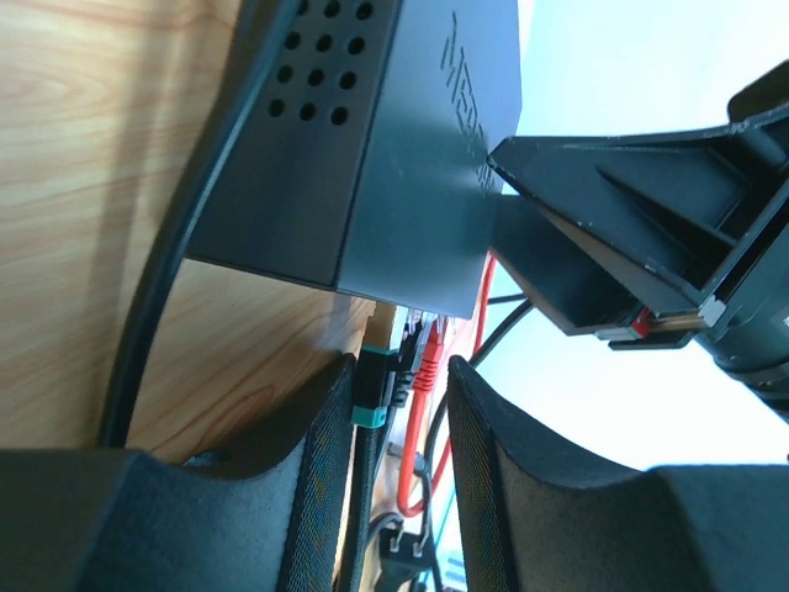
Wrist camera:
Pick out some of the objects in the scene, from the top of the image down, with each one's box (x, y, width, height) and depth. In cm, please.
1. black metal box: [189, 0, 331, 317], 7.3 cm
2. black cable: [99, 2, 198, 446], 6.8 cm
3. black cable: [335, 427, 42, 165], 13.8 cm
4. black cable: [366, 512, 38, 34], 23.2 cm

